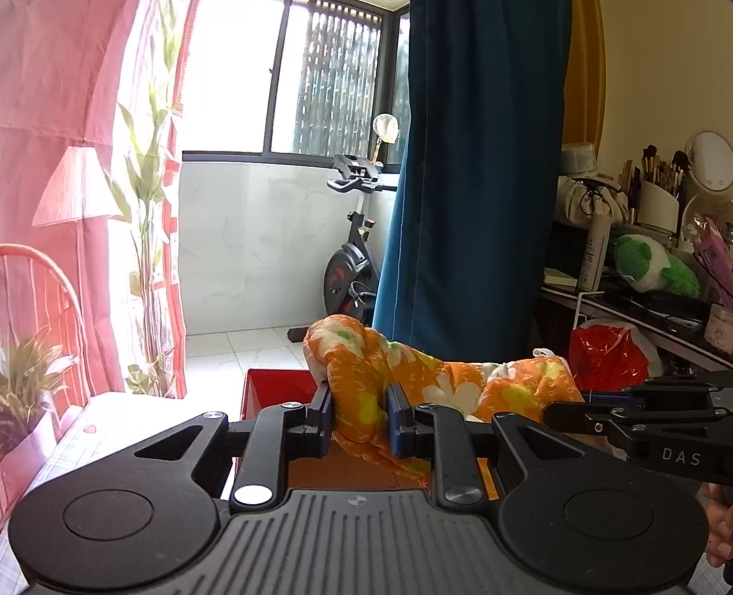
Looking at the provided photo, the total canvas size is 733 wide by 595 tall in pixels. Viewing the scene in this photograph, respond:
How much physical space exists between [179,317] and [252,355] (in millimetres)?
890

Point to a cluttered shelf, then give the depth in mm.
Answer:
(651, 312), 516 mm

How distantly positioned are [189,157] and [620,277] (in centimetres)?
202.8

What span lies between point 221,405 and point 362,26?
100.98 inches

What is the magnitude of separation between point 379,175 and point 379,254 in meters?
0.54

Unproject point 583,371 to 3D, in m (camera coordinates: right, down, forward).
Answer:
(0.349, 0.117, 0.490)

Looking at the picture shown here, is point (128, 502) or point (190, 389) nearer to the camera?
point (128, 502)

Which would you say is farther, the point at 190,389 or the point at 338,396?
the point at 190,389

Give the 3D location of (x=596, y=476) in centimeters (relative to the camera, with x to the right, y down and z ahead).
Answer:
(4.9, 3.7, 5.7)

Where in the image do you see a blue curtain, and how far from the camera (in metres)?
(479,172), 0.528 metres

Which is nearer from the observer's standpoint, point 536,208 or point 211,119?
point 536,208

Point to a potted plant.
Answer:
[20, 393]

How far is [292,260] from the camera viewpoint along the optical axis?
2173mm

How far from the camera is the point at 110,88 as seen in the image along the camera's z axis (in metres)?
0.43

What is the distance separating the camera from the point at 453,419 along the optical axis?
9.4 cm

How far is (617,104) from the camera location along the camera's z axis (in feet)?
2.51

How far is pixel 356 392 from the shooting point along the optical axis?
0.14m

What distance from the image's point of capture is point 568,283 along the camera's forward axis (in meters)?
0.62

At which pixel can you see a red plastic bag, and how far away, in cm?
(607, 356), 46.9 cm

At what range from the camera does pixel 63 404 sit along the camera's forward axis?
0.40 meters

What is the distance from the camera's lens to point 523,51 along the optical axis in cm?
44.2

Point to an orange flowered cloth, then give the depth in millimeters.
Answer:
[440,379], 204 millimeters
